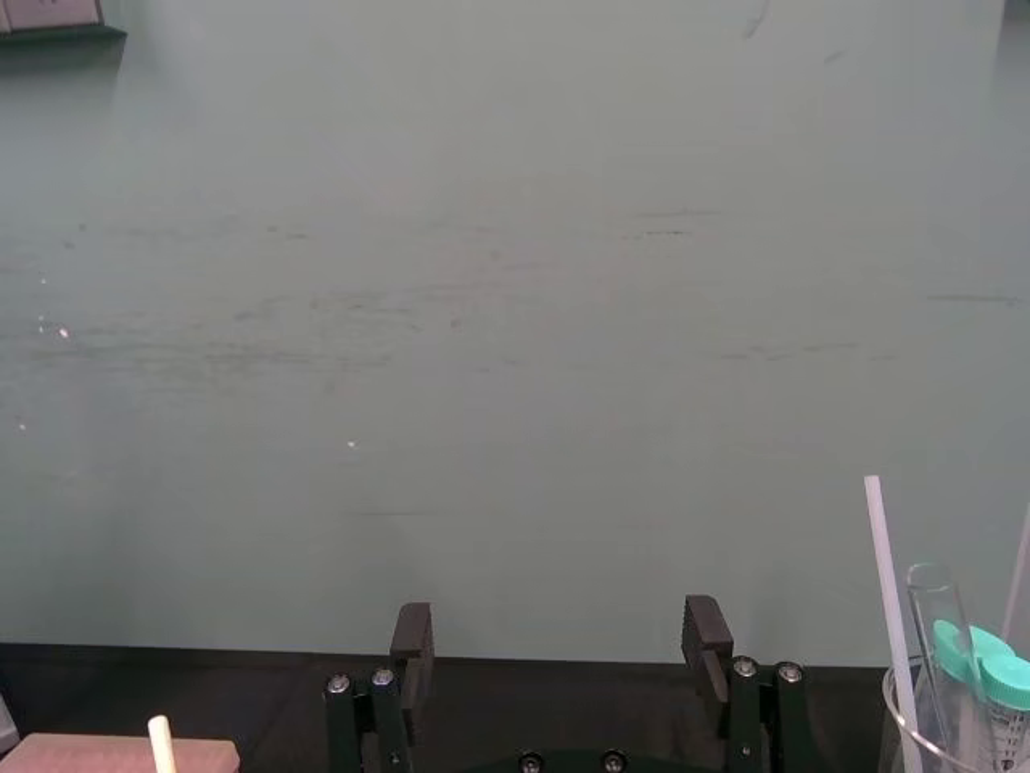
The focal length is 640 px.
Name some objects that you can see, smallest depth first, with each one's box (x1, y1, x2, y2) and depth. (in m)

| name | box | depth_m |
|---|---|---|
| clear glass test tube | [906, 564, 998, 773] | 0.266 |
| white plastic straw | [864, 475, 922, 773] | 0.302 |

